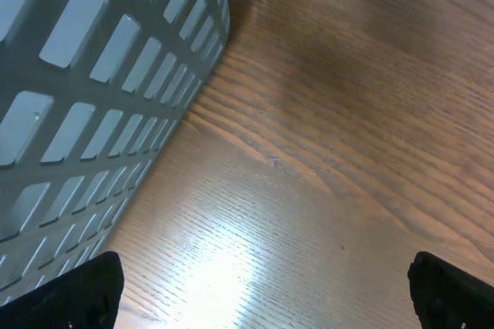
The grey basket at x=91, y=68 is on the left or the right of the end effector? left
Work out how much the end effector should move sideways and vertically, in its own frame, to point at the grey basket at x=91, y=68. 58 millimetres left, 58 millimetres up
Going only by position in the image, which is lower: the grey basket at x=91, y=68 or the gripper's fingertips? the gripper's fingertips
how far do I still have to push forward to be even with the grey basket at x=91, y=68 around 34 millimetres
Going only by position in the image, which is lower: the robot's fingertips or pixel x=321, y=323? pixel x=321, y=323
